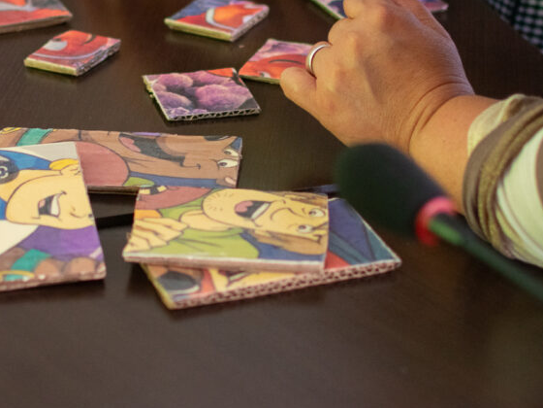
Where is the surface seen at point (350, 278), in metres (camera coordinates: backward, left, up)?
(-0.68, -0.05, -0.05)

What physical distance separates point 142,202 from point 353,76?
7.9 inches

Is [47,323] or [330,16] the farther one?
[330,16]

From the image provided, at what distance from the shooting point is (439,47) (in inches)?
31.8

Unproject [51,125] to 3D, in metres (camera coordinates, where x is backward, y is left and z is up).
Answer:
(-0.83, 0.18, 0.06)

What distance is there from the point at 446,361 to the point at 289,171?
0.23 metres

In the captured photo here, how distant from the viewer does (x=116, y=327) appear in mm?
622

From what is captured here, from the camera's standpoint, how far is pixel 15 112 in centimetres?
84

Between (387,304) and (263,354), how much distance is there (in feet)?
0.32

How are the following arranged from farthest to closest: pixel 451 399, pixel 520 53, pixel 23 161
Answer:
pixel 520 53, pixel 23 161, pixel 451 399

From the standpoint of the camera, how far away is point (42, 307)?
0.63 meters

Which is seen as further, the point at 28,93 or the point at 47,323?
the point at 28,93

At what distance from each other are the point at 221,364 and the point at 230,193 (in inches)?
6.5

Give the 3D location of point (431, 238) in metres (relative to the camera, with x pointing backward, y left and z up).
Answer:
(-0.54, -0.08, -0.02)

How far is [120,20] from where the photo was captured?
1.02m

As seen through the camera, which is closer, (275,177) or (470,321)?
(470,321)

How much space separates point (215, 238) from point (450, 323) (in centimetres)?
16

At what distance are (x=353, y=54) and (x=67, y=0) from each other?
0.39 m

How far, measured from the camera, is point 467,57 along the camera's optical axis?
0.97 meters

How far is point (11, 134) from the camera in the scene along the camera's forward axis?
79 cm

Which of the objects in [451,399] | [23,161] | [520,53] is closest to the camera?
[451,399]

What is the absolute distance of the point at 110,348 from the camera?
0.61 meters

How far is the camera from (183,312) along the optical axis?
640 millimetres
